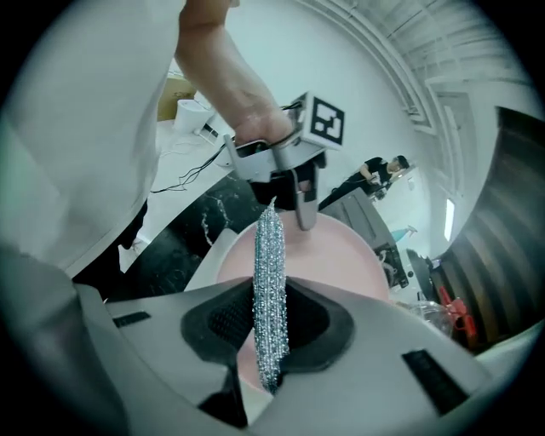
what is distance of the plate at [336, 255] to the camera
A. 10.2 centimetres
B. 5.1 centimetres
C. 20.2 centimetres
C
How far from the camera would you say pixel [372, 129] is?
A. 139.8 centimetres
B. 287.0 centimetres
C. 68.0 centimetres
A
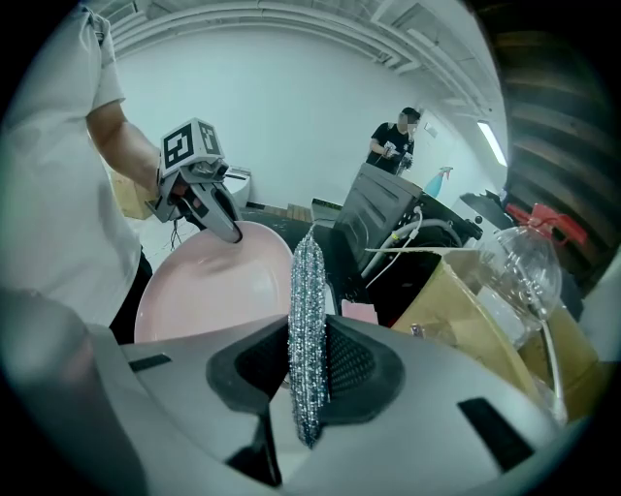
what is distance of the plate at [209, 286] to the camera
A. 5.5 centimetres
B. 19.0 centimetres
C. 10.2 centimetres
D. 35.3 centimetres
B
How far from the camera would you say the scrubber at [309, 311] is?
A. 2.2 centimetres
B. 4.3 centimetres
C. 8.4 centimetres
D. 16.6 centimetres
C
